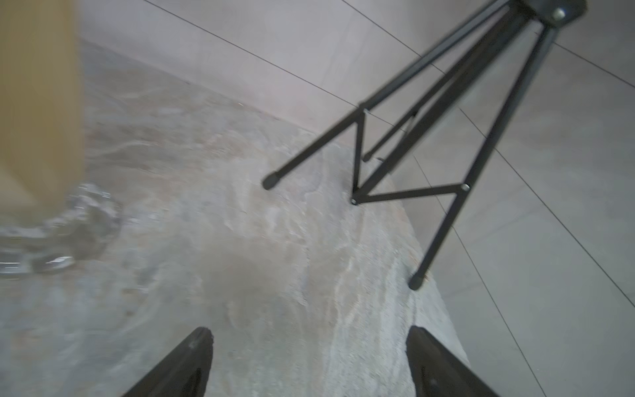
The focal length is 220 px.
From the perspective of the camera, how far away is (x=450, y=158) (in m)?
0.454

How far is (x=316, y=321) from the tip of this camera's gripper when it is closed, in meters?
0.171

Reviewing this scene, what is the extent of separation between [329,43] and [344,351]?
0.430 m

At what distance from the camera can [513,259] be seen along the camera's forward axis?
0.344 metres

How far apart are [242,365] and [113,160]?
0.815 feet

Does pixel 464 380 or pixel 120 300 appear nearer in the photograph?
pixel 464 380

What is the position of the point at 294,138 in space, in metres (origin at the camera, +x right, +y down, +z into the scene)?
(-0.031, -0.122, 0.438)

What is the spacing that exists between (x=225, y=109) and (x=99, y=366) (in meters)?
0.356

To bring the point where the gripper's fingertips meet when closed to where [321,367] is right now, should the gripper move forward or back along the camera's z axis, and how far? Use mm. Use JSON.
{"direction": "forward", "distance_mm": 131}

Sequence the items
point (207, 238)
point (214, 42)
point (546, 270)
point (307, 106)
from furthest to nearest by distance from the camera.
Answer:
point (307, 106) → point (214, 42) → point (546, 270) → point (207, 238)

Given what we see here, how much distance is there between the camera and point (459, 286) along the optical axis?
15.76 inches

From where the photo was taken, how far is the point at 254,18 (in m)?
0.346

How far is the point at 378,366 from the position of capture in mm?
252

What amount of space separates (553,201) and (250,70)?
1.678 feet

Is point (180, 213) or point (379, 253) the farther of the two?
point (379, 253)

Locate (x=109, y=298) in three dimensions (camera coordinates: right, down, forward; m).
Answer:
(-0.166, 0.072, 0.184)

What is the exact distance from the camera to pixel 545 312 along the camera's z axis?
307 mm

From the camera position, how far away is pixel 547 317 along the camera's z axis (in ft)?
1.000

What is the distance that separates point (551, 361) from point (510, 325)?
0.050 metres

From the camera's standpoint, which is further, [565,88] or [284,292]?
[565,88]

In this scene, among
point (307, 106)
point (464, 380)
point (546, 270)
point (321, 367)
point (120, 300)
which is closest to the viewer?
point (464, 380)

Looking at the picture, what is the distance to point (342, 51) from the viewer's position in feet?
1.282

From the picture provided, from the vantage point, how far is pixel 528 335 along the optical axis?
317 millimetres

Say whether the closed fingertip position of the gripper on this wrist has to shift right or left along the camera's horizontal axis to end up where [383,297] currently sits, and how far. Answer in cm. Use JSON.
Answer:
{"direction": "right", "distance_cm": 10.3}

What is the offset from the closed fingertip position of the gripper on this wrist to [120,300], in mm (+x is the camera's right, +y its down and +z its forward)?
(-160, 24, 91)

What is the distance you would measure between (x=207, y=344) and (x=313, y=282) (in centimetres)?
19.6

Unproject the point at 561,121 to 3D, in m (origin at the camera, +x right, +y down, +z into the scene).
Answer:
(0.366, -0.114, 0.324)
